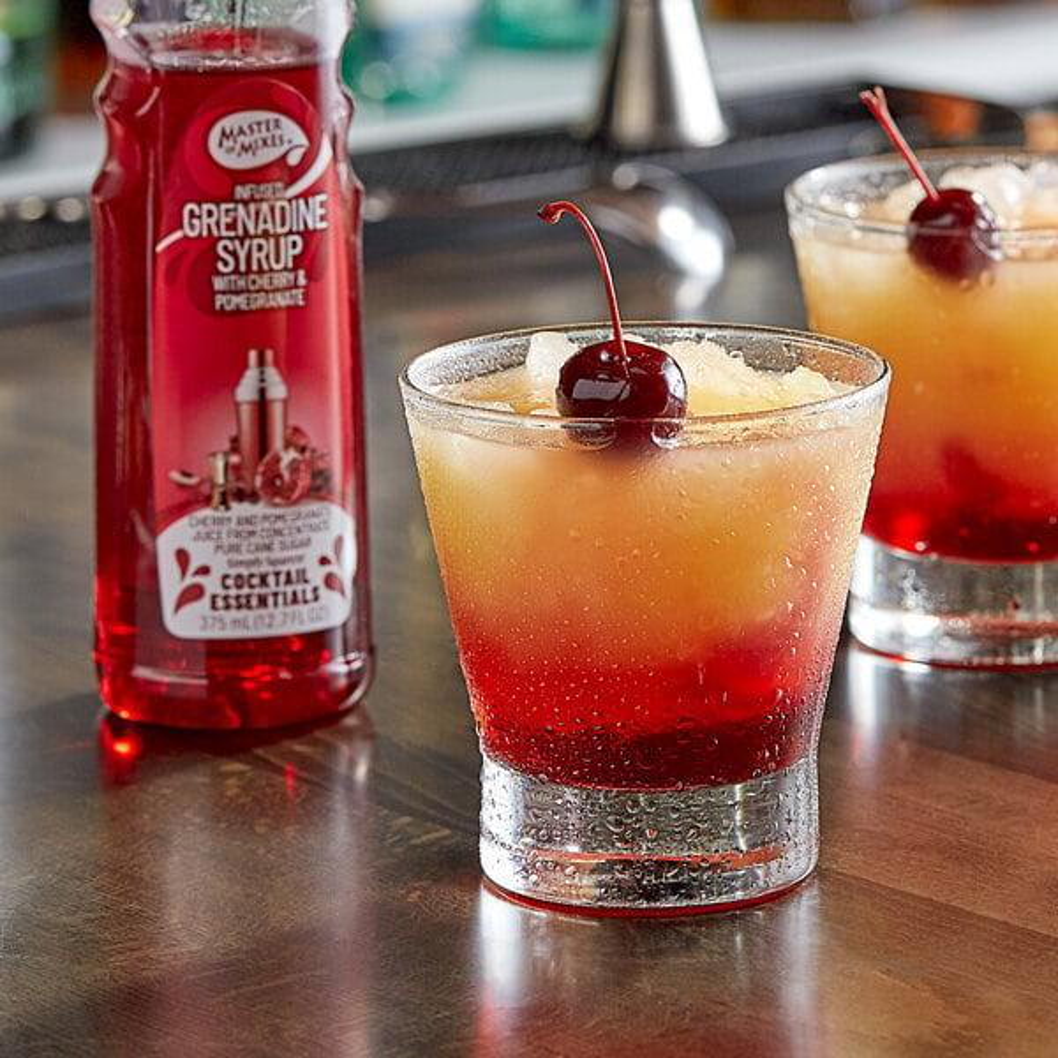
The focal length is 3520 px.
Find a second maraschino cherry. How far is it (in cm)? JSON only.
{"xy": [619, 369], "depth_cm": 63.0}
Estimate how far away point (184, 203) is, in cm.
71.9
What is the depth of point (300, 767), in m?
0.73
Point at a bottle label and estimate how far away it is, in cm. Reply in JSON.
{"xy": [251, 372], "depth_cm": 72.6}
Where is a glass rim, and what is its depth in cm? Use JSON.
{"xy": [632, 330], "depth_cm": 69.2}
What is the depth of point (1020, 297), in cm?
77.3
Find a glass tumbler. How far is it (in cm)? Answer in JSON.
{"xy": [649, 619], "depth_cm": 64.3}
